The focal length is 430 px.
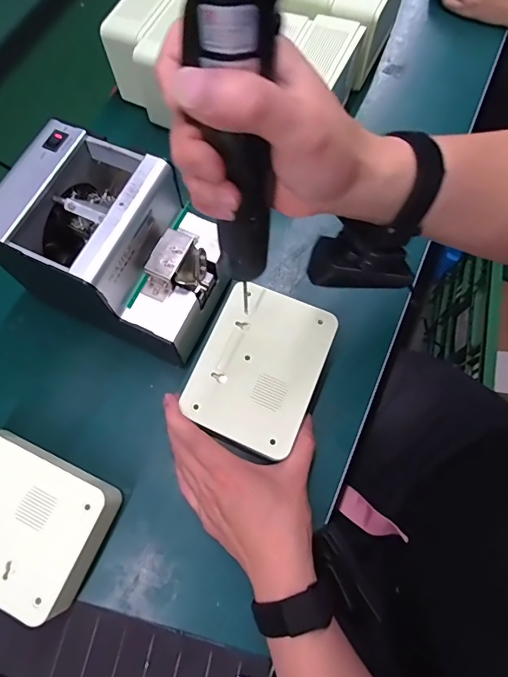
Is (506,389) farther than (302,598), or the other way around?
(506,389)

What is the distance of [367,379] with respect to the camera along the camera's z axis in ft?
1.482

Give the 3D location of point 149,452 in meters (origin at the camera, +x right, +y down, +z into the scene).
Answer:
(-0.104, 0.109, 0.422)

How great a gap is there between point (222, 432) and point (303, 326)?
0.119 m

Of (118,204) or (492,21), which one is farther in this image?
(492,21)

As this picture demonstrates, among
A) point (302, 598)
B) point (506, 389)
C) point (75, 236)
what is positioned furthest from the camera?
point (506, 389)

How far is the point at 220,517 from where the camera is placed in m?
0.354

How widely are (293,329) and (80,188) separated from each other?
235 mm

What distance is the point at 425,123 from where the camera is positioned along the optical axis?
57.9 centimetres

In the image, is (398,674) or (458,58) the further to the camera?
(458,58)

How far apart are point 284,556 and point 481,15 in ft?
2.340

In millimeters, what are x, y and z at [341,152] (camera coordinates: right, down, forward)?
(41, -91, 208)

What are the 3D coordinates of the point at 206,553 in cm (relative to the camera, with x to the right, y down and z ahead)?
(-4.5, 19.0, 39.5)

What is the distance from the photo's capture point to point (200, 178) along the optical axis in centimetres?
21.8

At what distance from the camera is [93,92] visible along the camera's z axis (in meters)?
0.689

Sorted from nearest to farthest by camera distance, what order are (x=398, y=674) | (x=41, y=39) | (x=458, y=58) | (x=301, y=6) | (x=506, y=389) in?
(x=398, y=674), (x=301, y=6), (x=458, y=58), (x=41, y=39), (x=506, y=389)

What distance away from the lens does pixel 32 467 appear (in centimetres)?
34.9

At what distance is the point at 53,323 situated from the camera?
443 mm

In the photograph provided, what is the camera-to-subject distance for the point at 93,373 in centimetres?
44.2

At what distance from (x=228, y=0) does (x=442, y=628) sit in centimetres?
45.0

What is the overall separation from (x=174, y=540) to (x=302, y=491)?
13.1 centimetres

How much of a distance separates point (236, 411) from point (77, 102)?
24.89 inches

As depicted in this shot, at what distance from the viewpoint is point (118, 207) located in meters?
0.327
